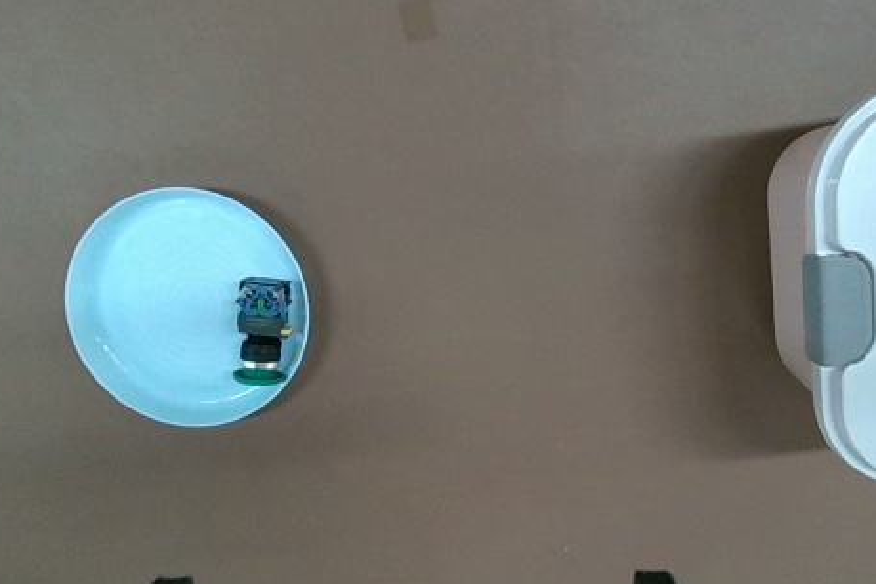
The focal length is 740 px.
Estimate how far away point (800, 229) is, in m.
0.434
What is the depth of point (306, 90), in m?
0.540
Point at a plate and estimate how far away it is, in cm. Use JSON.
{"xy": [157, 271], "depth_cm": 56.6}
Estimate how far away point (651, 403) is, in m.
0.586
